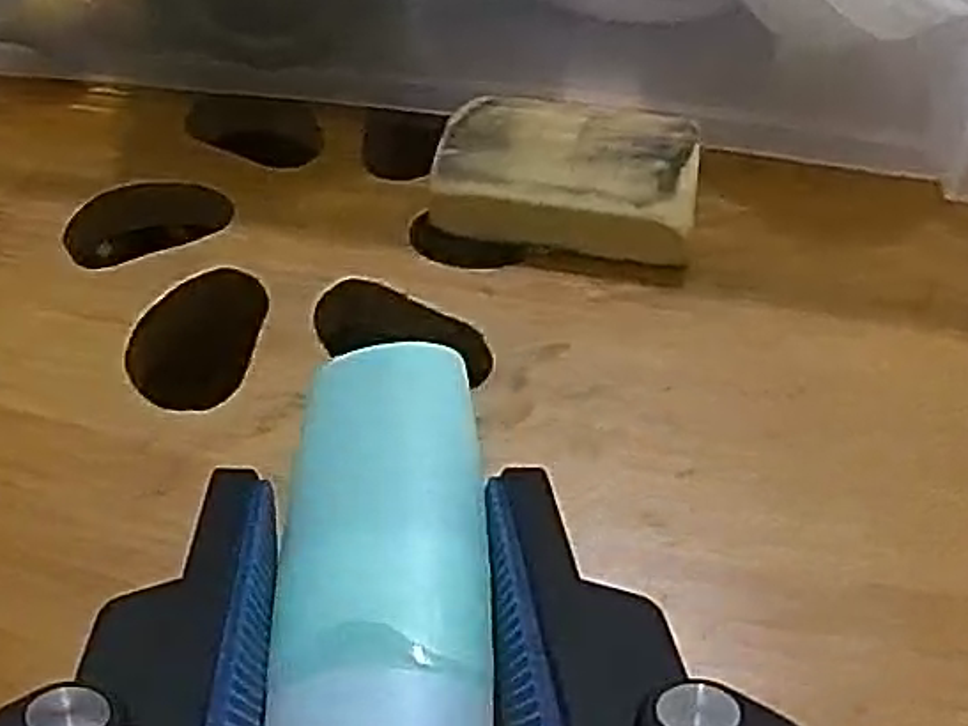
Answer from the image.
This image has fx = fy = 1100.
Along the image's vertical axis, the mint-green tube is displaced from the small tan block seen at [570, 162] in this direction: down.
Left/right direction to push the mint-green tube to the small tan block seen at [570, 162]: right.
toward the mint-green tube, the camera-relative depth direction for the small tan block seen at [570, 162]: closer
